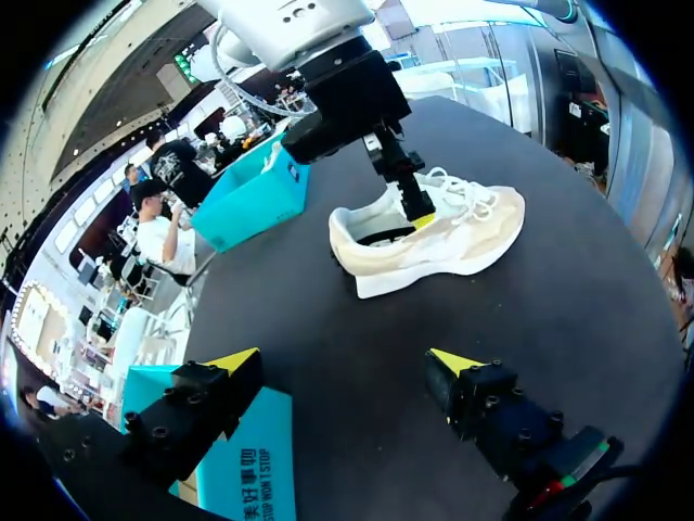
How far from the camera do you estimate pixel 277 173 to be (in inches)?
18.51

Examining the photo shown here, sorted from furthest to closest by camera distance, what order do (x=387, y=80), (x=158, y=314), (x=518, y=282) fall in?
(x=158, y=314) → (x=518, y=282) → (x=387, y=80)

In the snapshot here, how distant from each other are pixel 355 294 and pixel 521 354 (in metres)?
0.242

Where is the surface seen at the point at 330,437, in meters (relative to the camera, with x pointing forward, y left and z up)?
(0.218, 0.017, -0.205)

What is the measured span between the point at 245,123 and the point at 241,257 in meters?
5.172

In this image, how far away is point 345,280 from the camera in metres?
0.361

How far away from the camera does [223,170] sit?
6.234 feet

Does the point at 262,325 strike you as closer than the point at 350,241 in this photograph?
No

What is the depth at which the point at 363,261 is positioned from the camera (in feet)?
0.884

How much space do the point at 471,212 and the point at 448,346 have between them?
158 millimetres

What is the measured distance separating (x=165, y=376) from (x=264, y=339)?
18.0 cm

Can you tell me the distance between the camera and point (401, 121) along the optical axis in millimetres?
698

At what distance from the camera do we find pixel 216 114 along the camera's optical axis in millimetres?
4431

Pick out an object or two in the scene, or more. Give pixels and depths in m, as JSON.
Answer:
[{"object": "shoe", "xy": [434, 234], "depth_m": 0.243}]

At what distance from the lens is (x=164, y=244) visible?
1.169 meters

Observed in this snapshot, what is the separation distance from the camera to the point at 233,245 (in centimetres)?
60.2

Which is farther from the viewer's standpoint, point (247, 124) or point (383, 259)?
point (247, 124)

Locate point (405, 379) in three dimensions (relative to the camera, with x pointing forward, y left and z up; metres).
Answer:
(0.233, -0.069, -0.129)
